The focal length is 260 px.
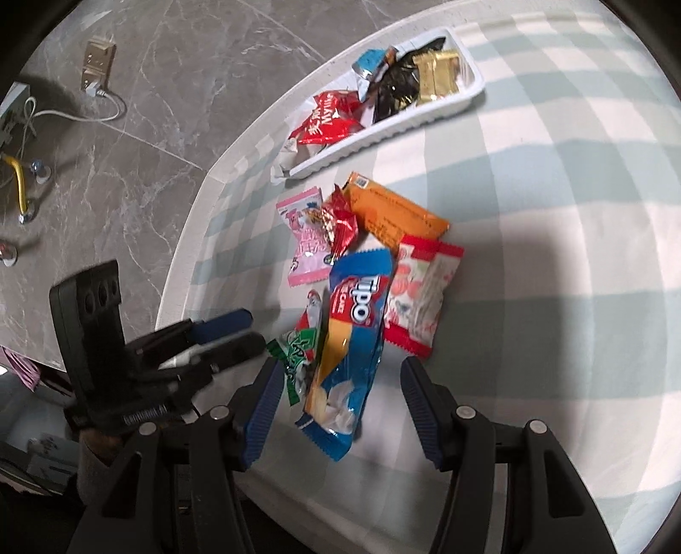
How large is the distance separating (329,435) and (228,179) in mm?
625

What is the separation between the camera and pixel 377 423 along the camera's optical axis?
151 mm

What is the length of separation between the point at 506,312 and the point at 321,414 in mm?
124

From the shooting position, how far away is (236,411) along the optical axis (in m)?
0.077

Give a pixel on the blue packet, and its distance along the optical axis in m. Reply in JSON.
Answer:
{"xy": [353, 324], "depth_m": 0.149}

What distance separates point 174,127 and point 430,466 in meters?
0.710

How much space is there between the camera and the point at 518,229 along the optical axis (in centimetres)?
12.2

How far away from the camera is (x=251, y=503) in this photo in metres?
0.205

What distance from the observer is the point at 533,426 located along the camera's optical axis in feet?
0.194

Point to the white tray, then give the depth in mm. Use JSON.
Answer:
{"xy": [426, 115], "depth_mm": 171}

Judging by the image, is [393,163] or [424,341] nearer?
[424,341]

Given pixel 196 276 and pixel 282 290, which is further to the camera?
pixel 196 276

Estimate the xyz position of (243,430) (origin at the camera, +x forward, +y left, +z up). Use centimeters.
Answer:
(6.9, 3.0, -4.2)

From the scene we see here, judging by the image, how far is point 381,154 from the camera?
217mm

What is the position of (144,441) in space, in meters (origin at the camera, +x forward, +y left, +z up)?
(0.054, 0.061, -0.045)

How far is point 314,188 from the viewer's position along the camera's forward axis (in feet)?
0.867

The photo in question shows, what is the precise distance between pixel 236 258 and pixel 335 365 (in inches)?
11.15

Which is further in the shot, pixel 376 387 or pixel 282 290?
pixel 282 290

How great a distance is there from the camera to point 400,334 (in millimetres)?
155
